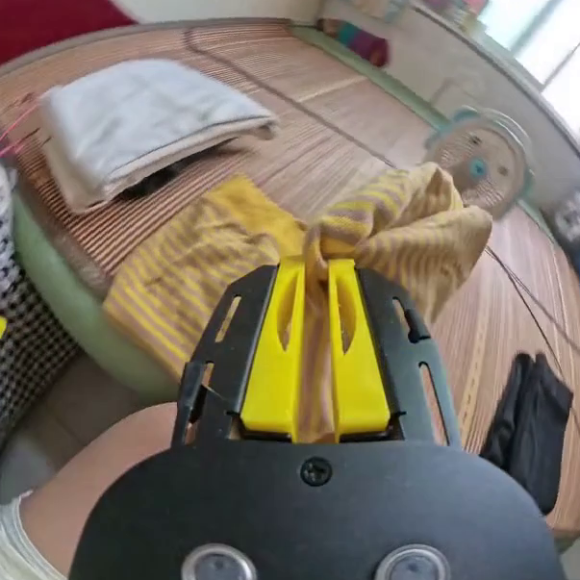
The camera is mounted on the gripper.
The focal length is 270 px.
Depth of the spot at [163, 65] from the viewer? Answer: 45.8 cm
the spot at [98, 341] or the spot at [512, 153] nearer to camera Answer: the spot at [98, 341]
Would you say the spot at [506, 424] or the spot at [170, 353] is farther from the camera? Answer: the spot at [506, 424]
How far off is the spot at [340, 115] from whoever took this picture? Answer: 77.2 cm
